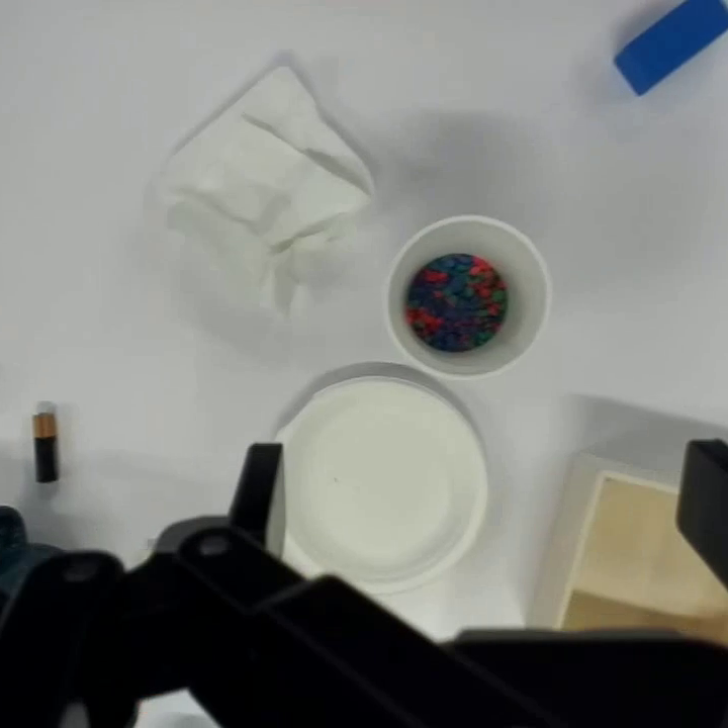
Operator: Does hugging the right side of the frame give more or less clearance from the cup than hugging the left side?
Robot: Less
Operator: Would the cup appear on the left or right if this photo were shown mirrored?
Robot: Left
